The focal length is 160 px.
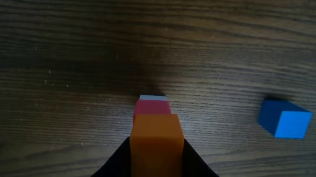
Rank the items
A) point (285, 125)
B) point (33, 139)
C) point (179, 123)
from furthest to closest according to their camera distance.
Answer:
point (33, 139)
point (285, 125)
point (179, 123)

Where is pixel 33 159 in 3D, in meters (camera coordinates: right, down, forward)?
(-0.133, 0.079, 0.174)

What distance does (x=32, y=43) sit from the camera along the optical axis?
14.0 centimetres

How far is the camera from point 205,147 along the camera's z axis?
17.2 centimetres

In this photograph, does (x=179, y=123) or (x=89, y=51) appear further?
(x=89, y=51)

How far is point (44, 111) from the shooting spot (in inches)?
6.24

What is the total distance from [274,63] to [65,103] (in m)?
0.203

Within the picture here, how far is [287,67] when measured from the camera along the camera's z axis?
0.149 meters

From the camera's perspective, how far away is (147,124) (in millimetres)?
87

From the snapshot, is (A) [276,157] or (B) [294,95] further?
(A) [276,157]

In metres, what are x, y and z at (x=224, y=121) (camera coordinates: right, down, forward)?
(0.071, 0.033, 0.164)

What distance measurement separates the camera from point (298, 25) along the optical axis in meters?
0.138

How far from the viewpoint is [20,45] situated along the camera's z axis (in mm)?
141

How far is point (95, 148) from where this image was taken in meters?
0.171

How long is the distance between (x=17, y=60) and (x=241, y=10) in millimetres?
203

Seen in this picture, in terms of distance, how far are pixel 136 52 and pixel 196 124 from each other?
0.309ft

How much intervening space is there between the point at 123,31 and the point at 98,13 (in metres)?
0.025

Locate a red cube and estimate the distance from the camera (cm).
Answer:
[152, 106], 12.4 cm

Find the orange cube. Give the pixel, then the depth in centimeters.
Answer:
(157,140), 7.7 centimeters
